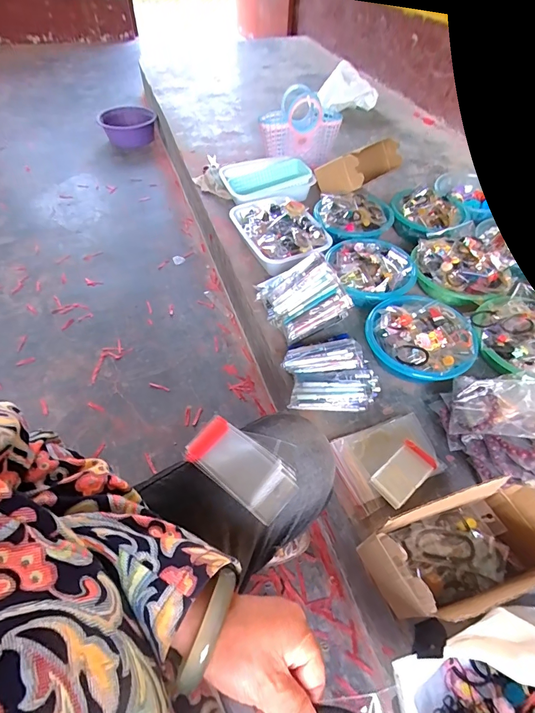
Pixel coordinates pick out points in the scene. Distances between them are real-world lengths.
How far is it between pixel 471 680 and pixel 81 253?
1.548 m

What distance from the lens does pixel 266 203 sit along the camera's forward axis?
103.8cm

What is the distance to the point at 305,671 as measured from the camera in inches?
10.03

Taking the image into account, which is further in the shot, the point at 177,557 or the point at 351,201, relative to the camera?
the point at 351,201

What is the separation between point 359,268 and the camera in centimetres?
86.8

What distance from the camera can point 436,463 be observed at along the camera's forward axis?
67.3 centimetres

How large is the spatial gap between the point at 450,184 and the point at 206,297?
34.12 inches

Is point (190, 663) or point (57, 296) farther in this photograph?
point (57, 296)

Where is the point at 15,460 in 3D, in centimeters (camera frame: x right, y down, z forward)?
(-18.2, 7.5, 26.6)

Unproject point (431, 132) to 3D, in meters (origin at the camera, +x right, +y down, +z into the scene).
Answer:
(0.710, -0.971, 1.599)

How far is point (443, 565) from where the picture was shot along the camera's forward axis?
1.605ft

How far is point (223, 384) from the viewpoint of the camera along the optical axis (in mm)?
1021

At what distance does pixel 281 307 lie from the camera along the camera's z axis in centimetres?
80.9

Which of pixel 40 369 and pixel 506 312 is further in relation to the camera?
pixel 40 369

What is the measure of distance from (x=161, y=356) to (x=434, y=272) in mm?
762

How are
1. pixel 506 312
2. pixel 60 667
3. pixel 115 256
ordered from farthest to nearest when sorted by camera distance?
pixel 115 256 > pixel 506 312 > pixel 60 667

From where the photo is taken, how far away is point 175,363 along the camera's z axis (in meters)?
1.044

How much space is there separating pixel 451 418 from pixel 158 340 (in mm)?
804

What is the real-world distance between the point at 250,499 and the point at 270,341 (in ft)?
1.703

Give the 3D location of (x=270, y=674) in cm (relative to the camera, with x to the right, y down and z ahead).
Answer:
(0.2, 20.3, 23.6)

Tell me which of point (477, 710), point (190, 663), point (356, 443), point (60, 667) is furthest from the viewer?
point (356, 443)

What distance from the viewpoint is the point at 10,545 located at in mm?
191

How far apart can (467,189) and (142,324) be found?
1.126 meters
